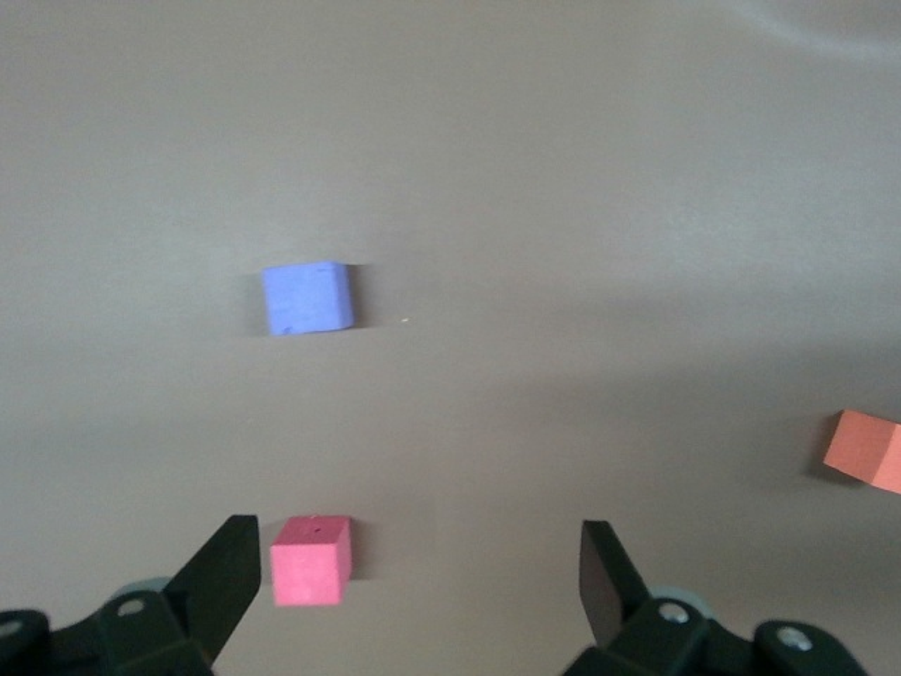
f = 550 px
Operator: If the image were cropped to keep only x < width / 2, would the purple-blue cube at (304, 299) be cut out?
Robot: no
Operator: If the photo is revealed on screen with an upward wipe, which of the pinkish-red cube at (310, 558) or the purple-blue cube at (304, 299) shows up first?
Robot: the pinkish-red cube
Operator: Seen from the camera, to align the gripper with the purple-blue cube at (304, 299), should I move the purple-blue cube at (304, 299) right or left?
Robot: right
